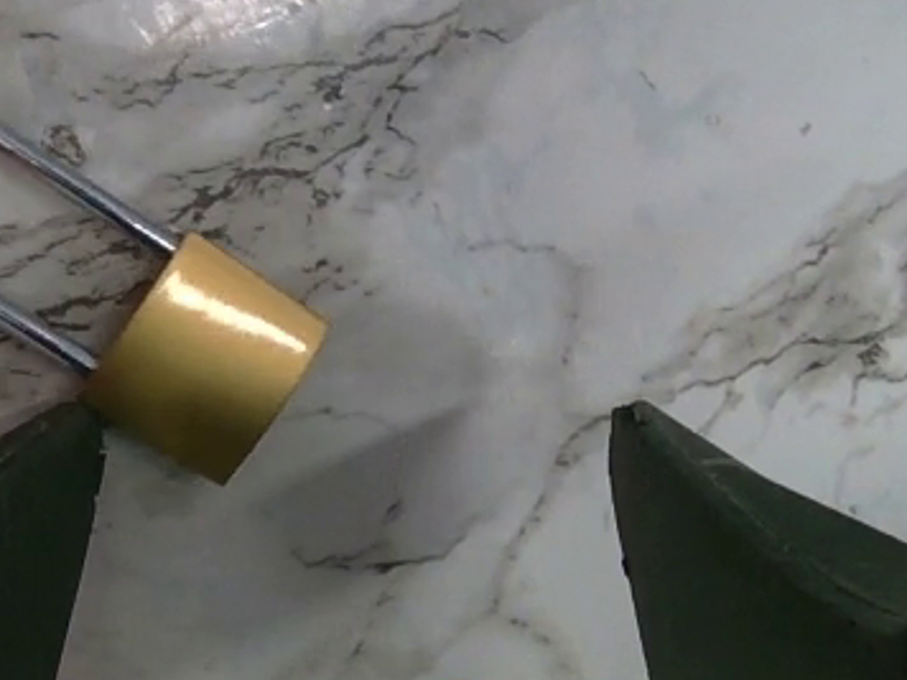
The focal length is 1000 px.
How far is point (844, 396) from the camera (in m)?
0.20
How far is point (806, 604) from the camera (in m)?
0.08
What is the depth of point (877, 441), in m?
0.21
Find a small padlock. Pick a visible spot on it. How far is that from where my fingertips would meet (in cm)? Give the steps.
Where the fingertips would meet: pixel (351, 428), depth ~ 14.9 cm
Small padlock: pixel (215, 352), depth ~ 14.2 cm
Ahead = object depth - fingertip depth = 14.2 - 14.9 = -0.7 cm
Right of the fingertips ~ -1.9 cm
Down from the fingertips ~ -1.2 cm
Straight-line distance = sqrt(ahead**2 + right**2 + down**2) = sqrt((-0.7)**2 + (-1.9)**2 + (-1.2)**2) = 2.4 cm
